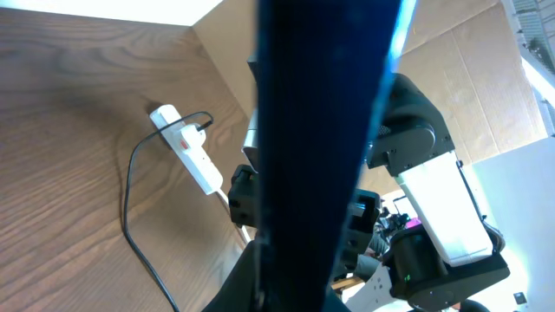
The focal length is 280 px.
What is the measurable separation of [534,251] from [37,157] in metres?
4.880

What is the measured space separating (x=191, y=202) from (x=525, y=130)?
2.997 ft

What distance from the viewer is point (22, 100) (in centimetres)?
35.8

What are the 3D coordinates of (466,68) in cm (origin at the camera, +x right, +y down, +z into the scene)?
(51.3, -24.4, 76.9)

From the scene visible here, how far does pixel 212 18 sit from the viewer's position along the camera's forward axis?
0.899 metres

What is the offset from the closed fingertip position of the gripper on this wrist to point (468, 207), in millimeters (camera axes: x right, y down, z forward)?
(191, 18, 186)

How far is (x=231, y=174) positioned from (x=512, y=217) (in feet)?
13.438

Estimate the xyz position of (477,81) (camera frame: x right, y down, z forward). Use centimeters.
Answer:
(54.8, -20.8, 77.5)

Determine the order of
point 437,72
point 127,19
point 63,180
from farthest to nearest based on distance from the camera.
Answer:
point 437,72 > point 127,19 > point 63,180

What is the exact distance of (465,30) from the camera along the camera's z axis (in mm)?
736

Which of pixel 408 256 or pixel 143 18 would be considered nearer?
pixel 408 256

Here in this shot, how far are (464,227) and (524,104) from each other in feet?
2.317

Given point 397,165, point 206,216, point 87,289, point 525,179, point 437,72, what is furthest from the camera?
point 525,179

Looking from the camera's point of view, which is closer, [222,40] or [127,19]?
[127,19]

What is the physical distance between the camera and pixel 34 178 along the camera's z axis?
0.331 meters

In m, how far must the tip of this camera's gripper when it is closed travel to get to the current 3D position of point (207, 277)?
0.467

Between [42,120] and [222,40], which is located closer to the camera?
[42,120]

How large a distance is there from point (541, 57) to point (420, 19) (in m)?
3.128

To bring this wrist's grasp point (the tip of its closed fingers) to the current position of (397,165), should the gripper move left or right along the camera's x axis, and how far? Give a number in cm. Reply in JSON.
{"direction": "right", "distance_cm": 10.2}

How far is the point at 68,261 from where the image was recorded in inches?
12.80

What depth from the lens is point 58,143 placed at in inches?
14.73

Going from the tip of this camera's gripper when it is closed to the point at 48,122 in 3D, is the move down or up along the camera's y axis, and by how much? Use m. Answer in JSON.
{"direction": "up", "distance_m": 0.079}

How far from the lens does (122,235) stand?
39.9 cm

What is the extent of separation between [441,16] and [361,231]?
78.2 cm

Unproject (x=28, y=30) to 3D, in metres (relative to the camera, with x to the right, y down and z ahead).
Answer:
(-0.366, -0.183, 0.406)

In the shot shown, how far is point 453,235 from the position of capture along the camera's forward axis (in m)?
0.301

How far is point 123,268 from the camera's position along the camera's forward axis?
0.379 meters
